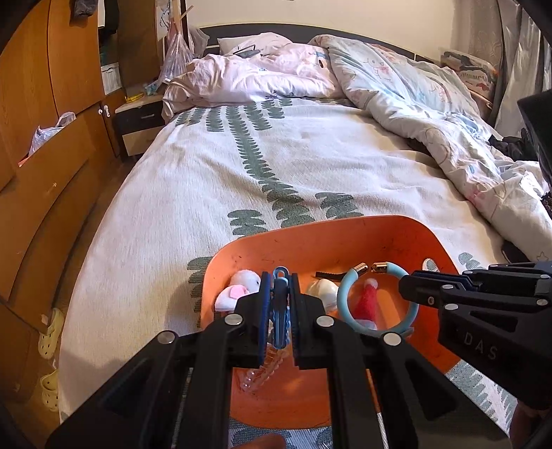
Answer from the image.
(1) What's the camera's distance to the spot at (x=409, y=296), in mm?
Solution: 125 mm
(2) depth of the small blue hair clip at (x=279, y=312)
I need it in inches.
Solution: 4.2 in
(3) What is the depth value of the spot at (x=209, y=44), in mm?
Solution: 987 mm
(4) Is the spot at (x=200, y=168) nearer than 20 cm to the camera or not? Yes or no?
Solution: No
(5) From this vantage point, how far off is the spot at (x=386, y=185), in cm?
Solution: 33.9 cm
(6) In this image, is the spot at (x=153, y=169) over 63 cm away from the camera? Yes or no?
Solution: No
